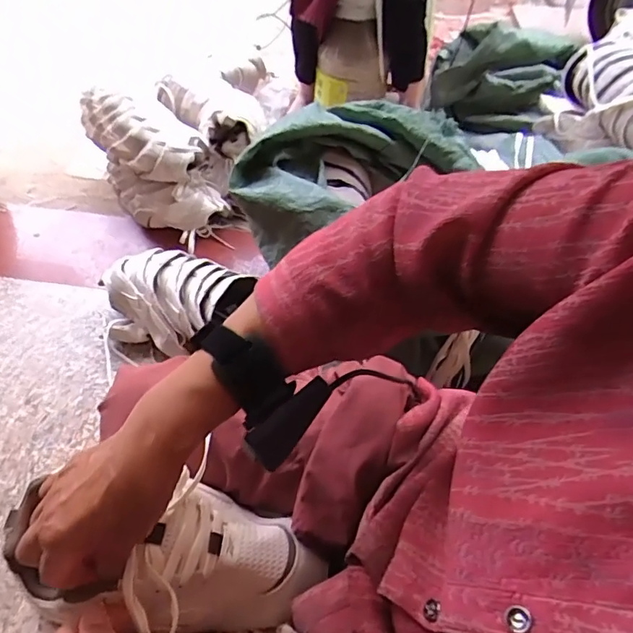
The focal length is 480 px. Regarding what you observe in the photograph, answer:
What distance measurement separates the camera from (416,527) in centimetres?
32.1

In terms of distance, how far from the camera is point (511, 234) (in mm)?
263

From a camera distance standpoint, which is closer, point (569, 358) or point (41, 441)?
point (569, 358)

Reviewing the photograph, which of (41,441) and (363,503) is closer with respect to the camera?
(363,503)

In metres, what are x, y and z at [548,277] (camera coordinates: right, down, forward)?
(0.121, -0.020, 0.251)

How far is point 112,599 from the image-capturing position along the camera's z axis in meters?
0.331

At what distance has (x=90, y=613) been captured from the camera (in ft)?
1.033

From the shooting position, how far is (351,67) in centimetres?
136.1

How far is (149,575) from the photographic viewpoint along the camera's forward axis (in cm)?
33.9

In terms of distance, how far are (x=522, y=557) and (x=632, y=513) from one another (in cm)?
6.1

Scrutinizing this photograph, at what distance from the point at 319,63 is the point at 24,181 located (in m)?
0.863

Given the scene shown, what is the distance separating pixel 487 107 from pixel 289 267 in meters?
1.486

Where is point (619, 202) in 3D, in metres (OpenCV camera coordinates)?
(0.143, -0.054, 0.228)

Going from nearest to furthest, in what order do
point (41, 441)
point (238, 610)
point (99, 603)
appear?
point (99, 603) → point (238, 610) → point (41, 441)

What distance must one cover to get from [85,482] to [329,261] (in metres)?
0.205

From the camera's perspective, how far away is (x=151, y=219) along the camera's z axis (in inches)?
43.92

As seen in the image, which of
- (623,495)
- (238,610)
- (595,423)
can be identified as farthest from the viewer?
(238,610)

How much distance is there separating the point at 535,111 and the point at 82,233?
52.17 inches

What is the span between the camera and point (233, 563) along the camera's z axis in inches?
14.64

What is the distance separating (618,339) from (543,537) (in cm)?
10.3

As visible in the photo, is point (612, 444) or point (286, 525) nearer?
point (612, 444)

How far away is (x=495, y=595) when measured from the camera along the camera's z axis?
0.237 m

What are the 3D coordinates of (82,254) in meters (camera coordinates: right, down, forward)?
(-0.538, -0.142, 1.110)
